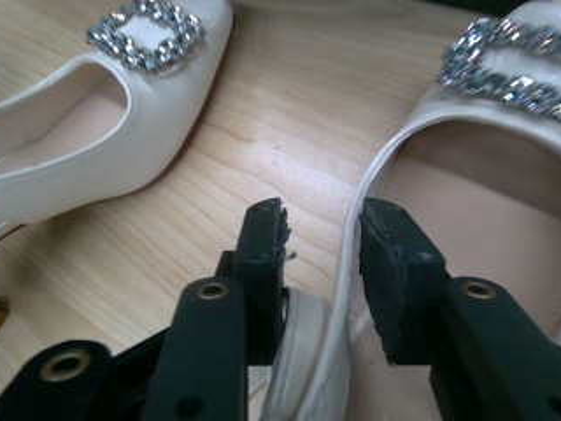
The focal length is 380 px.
<question>Please tell me the depth of pixel (188, 330) as seen from the camera. Answer in a sentence.</question>
<answer>The camera's distance to pixel (188, 330) comes out to 62 millimetres.</answer>
<question>What distance is pixel (149, 221) from the camera at? Answer in a sentence.</question>
<answer>The range from the camera to pixel (149, 221) is 195 millimetres.</answer>
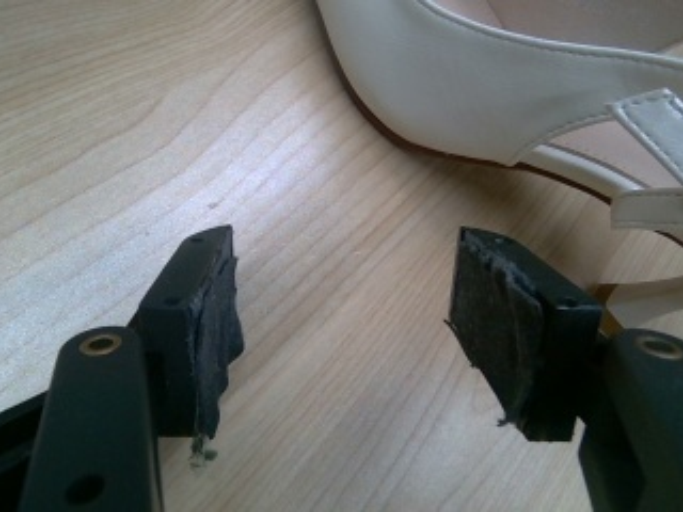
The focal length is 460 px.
<question>Please tell me the depth of pixel (641, 88) as seen from the camera. Answer in a sentence.</question>
<answer>The camera's distance to pixel (641, 88) comes out to 104 millimetres.</answer>
<question>What distance is pixel (227, 267) from the camera at? Answer in a sentence.</question>
<answer>The range from the camera to pixel (227, 267) is 93 millimetres.</answer>
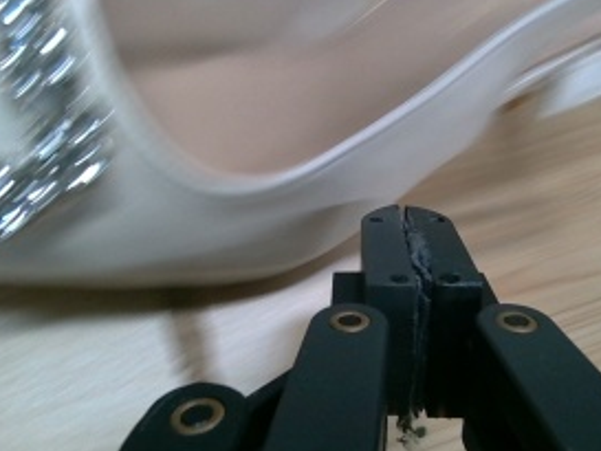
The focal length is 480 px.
<question>Please tell me the depth of pixel (331, 108) as seen from the camera. Answer in a sentence.</question>
<answer>The camera's distance to pixel (331, 108) comes out to 161 millimetres.</answer>
<question>What distance is pixel (227, 372) from the camera at? Answer in a sentence.</question>
<answer>The range from the camera to pixel (227, 372) is 120 millimetres.</answer>
